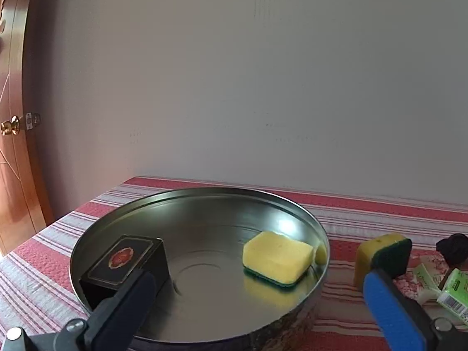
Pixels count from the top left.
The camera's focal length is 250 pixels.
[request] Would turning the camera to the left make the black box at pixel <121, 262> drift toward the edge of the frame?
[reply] no
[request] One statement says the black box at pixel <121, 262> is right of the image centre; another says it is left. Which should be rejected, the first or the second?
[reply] the first
